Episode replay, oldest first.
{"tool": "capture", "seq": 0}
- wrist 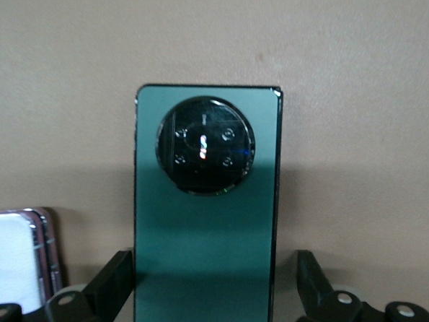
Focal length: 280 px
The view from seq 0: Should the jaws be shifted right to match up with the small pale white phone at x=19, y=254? no
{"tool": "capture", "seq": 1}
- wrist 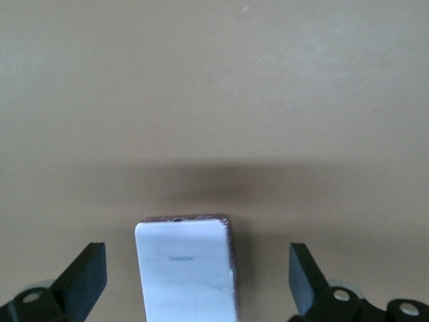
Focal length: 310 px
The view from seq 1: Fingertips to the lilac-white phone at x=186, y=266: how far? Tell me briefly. Looks like 0.083 m.
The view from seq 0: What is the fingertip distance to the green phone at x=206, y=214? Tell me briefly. Looks like 0.044 m.
